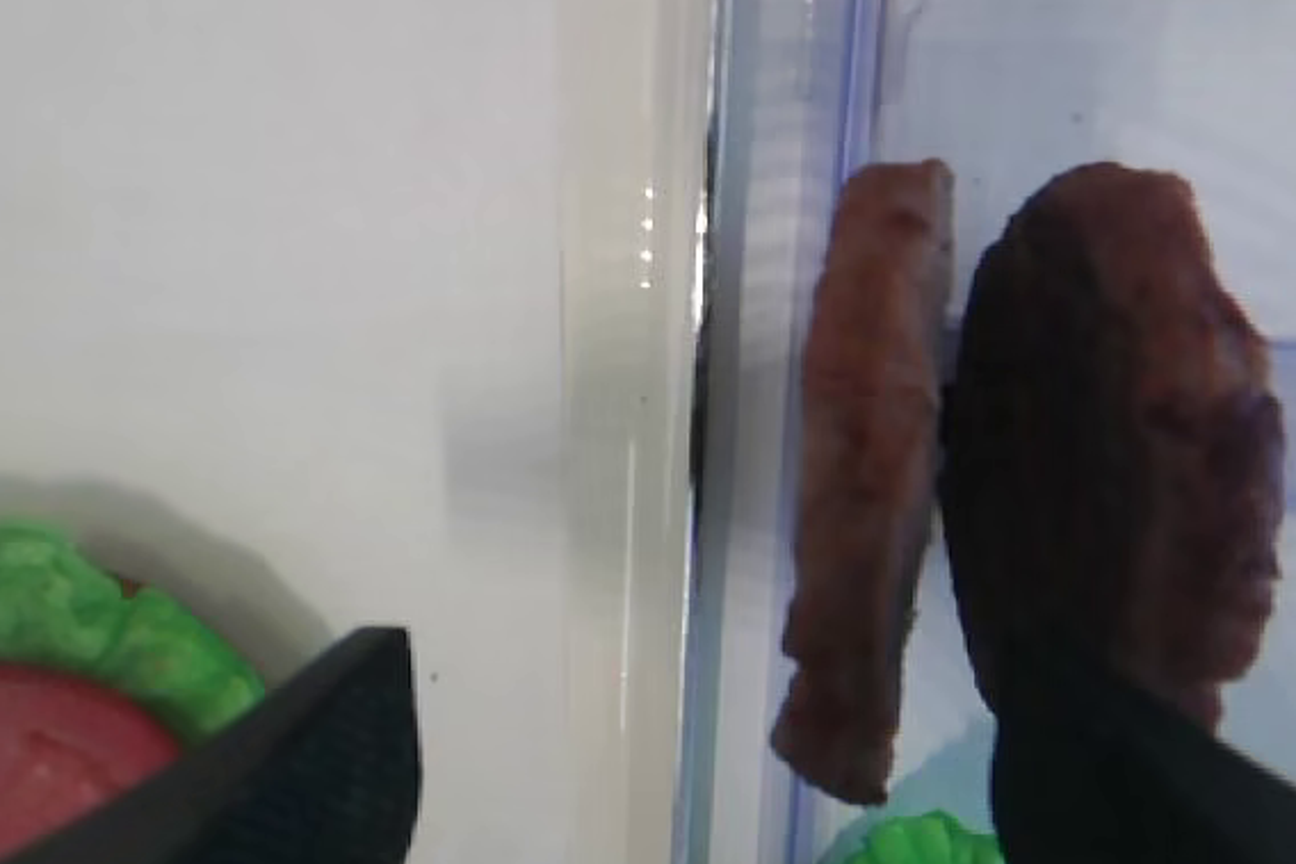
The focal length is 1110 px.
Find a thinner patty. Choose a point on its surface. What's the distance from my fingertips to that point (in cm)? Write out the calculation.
Where the fingertips would meet: pixel (705, 698), depth ≈ 12.2 cm
Thinner patty: pixel (877, 484), depth ≈ 12.6 cm
Ahead = object depth − fingertip depth = 12.6 − 12.2 = 0.4 cm
Right of the fingertips ≈ 1.9 cm
Down from the fingertips ≈ -2.4 cm
Total distance = √(ahead² + right² + down²) = √(0.4² + 1.9² + (-2.4)²) = 3.1 cm
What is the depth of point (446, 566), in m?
0.217
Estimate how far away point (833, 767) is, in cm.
14.1
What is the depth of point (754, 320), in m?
0.210
